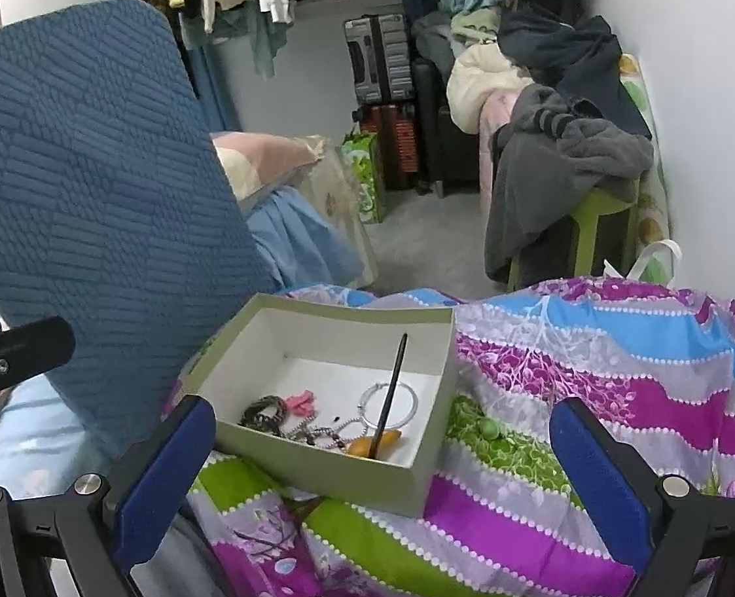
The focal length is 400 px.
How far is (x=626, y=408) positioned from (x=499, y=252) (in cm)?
73.0

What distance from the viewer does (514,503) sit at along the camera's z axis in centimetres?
32.0

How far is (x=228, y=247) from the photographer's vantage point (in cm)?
51.0

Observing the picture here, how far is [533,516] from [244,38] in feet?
8.578

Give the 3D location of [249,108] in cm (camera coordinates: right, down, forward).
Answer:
(-76.9, -121.8, 231.1)

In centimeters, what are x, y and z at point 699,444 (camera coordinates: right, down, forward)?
(35.9, 16.5, 30.3)

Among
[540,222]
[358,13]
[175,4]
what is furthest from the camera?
[358,13]

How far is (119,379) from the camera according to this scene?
1.121 ft

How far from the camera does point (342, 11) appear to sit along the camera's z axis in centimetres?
177.6

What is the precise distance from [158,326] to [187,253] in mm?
96

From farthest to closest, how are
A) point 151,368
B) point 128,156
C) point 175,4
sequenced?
point 175,4 → point 151,368 → point 128,156

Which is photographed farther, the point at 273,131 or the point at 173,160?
the point at 273,131

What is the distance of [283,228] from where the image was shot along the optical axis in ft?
2.228

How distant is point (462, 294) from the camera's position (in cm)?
123.0

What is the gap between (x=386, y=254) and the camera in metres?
1.472

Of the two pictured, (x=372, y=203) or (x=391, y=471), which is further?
(x=372, y=203)

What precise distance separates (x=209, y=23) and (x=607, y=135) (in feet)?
4.181

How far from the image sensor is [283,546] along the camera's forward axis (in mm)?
299

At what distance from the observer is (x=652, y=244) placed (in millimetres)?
625

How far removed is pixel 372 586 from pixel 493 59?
1351 millimetres

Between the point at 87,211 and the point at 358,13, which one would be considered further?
the point at 358,13

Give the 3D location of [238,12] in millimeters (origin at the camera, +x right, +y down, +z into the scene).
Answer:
(-607, -1306, 1440)

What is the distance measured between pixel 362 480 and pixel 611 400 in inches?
11.49
